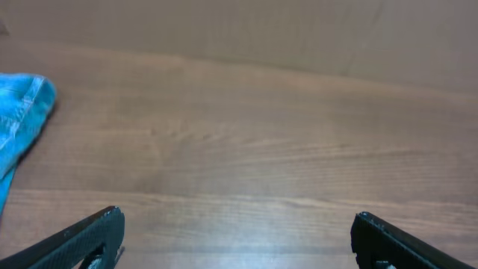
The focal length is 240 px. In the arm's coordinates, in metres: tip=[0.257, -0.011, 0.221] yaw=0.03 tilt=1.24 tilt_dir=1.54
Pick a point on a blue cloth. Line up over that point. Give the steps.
Blue cloth: at (27, 90)
Where the gripper would land: below the image
Gap right in the image: about -0.294 m
Gap up in the image: about 0.257 m
Image right, in the arm's axes = (cos(yaw), sin(yaw)) = (cos(0.03), sin(0.03)) = (1.000, 0.030)
Image up, in the arm's axes = (-sin(yaw), cos(yaw)) = (-0.030, 1.000)
Move = gap right * image right + gap up * image up = -0.294 * (1.000, 0.030) + 0.257 * (-0.030, 1.000) = (-0.302, 0.248) m
Goal = tip + move = (0.257, -0.011) + (-0.302, 0.248) = (-0.045, 0.237) m
Distance to move = sqrt((-0.302)^2 + 0.248^2) = 0.391 m
Already lined up (within 0.02 m)? 0.391 >= 0.02, so no
